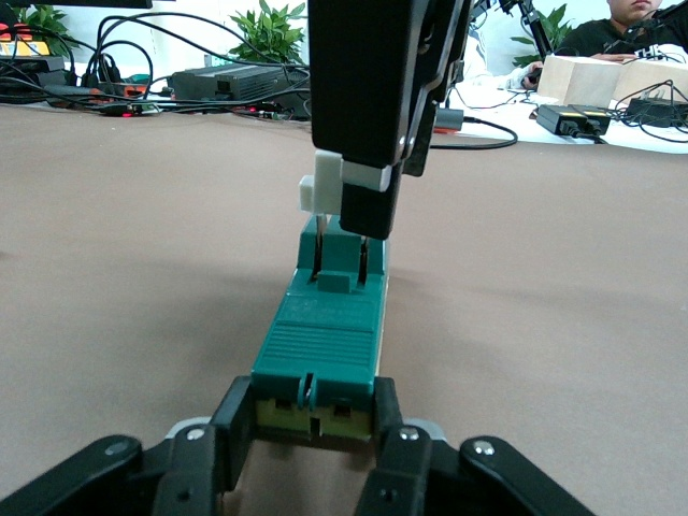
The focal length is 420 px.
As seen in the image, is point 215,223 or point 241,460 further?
point 215,223

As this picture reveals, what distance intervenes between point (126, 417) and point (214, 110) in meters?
0.59

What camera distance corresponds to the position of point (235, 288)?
9.35 inches

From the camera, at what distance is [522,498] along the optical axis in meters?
0.09

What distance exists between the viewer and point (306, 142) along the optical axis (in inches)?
20.78

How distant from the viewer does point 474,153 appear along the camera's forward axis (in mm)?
510

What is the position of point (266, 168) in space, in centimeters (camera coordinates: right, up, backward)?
(-8.4, 9.8, -43.1)

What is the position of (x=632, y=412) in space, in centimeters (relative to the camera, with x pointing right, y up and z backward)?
(11.6, -6.1, -16.8)

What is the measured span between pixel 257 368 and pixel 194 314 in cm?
8.6

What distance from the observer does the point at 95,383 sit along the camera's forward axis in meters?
0.17

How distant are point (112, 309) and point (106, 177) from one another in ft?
0.75

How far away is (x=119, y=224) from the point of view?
0.31 metres

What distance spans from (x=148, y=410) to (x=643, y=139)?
2.405ft

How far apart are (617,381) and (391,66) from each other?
6.50 inches

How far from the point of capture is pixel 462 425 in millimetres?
160

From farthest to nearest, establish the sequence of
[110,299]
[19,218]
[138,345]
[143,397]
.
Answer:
1. [19,218]
2. [110,299]
3. [138,345]
4. [143,397]

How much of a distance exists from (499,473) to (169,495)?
74mm

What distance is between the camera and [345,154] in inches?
5.84

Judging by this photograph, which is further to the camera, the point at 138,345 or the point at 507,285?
the point at 507,285

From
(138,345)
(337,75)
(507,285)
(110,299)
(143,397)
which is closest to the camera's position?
(337,75)

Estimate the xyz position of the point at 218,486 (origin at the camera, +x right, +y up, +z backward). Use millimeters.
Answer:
(-29, -51, -94)

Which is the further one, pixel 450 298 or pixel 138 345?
pixel 450 298

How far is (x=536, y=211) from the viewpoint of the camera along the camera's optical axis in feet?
1.17
